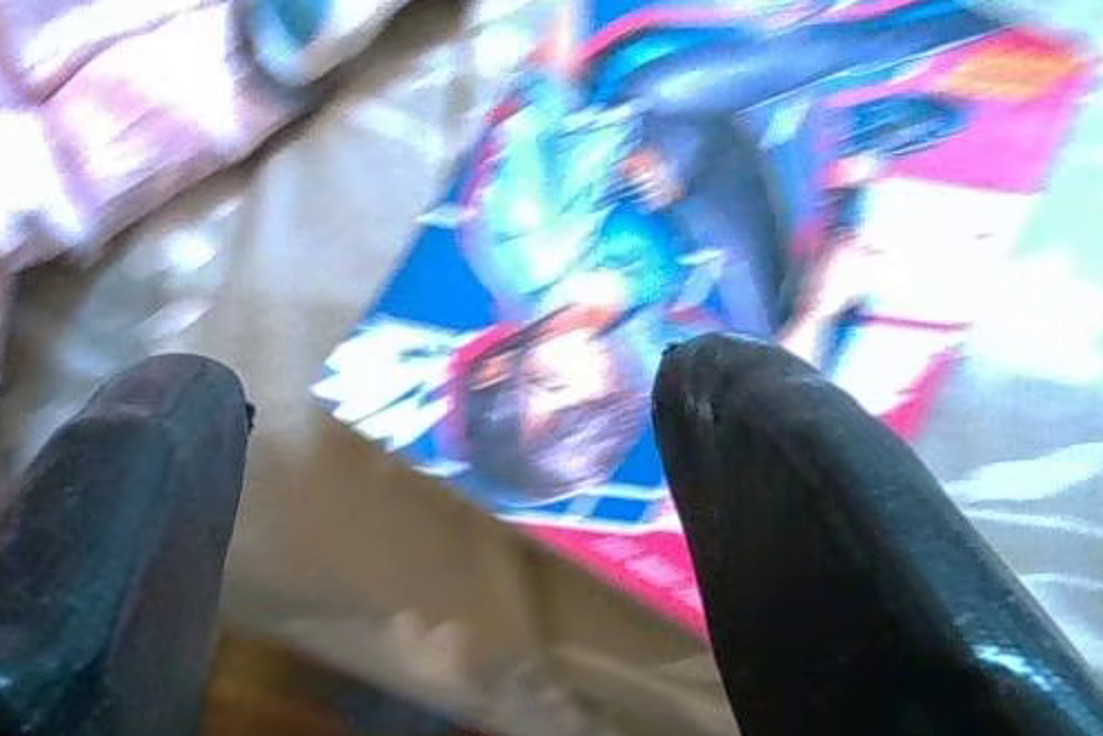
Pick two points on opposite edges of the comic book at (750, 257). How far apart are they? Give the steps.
Real span ~ 15.1 cm
Edge pixels: (495, 106), (946, 374)
Apparent span = sqrt((946 - 495)**2 + (374 - 106)**2) = 525 px
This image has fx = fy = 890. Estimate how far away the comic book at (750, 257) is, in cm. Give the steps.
Distance from the camera = focal length * real span / apparent span = 890 * 15.1 / 525 = 25.6 cm
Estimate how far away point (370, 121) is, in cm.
26.6
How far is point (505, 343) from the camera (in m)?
0.246
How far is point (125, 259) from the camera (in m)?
0.270
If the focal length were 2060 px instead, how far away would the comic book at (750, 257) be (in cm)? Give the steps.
Distance from the camera = focal length * real span / apparent span = 2060 * 15.1 / 525 = 59.2 cm
